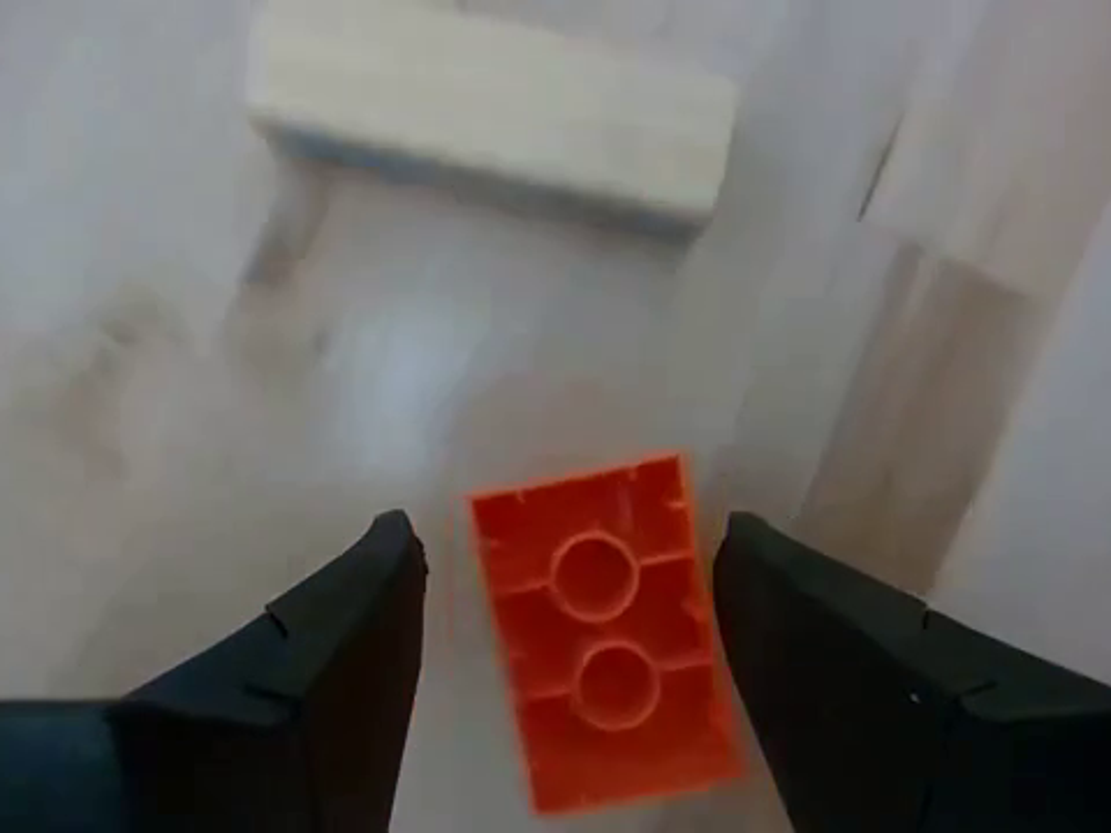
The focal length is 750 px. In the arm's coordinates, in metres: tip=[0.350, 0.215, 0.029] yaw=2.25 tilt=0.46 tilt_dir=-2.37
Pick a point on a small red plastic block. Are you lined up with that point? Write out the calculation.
Small red plastic block: pixel (586, 540)
Spot straight below the gripper: (566, 553)
Offset right in the picture ≈ 0.002 m
Offset up in the picture ≈ 0.002 m
Picture right, in the arm's axes = (cos(yaw), sin(yaw)) = (cos(2.25), sin(2.25)) = (-0.628, 0.778)
Picture up, in the arm's axes = (-sin(yaw), cos(yaw)) = (-0.778, -0.628)
Move = offset right * picture right + offset up * picture up = 0.002 * (-0.628, 0.778) + 0.002 * (-0.778, -0.628) = (-0.003, 0.000) m
Target = tip + move = (0.350, 0.215) + (-0.003, 0.000) = (0.347, 0.215) m
Distance to move = sqrt((-0.003)^2 + 0.000^2) = 0.003 m
Lined up (within 0.02 m)? 0.003 < 0.02, so yes
